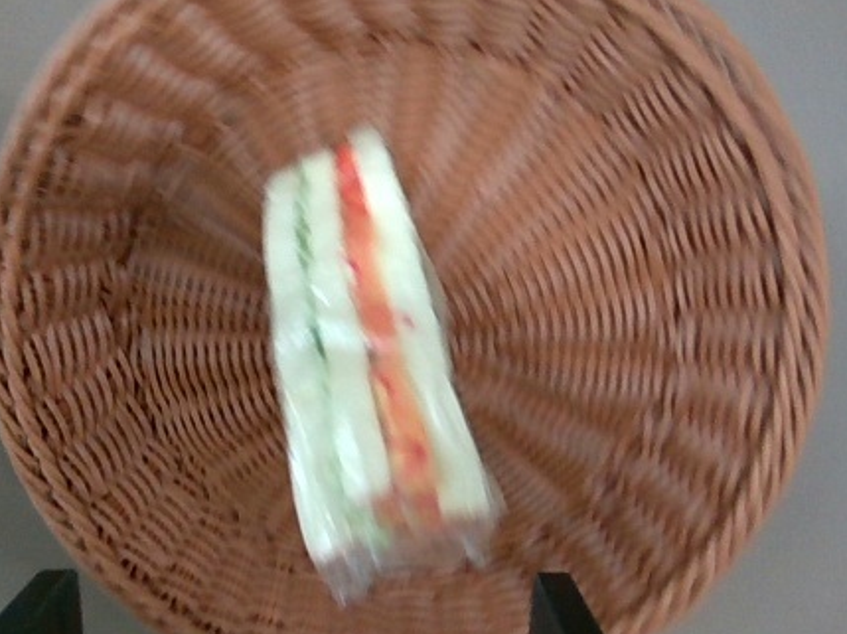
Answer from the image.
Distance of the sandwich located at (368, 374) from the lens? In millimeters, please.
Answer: 214 millimeters
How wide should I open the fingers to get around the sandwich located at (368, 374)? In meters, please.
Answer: 0.051 meters
